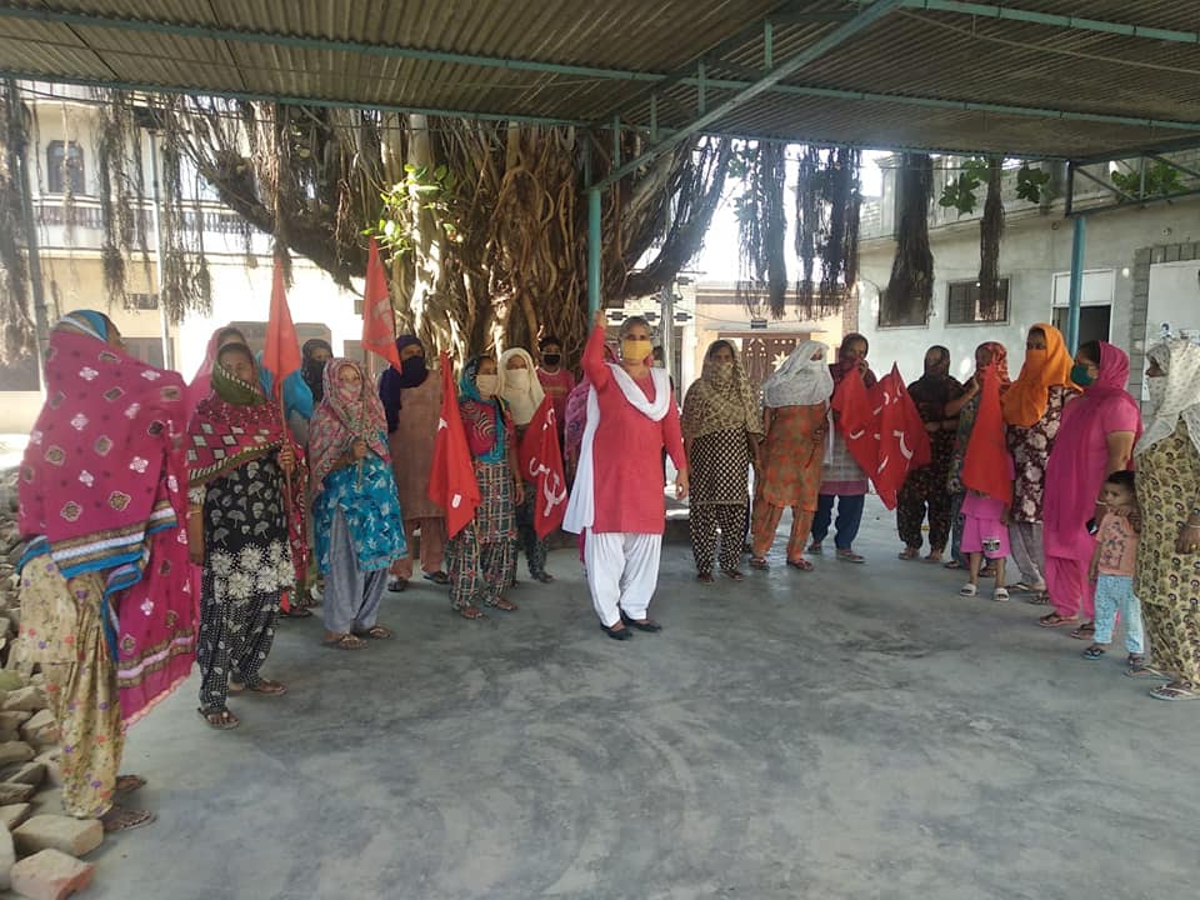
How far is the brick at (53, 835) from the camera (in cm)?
245.5
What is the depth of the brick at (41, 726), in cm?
317.2
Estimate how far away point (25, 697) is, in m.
3.383
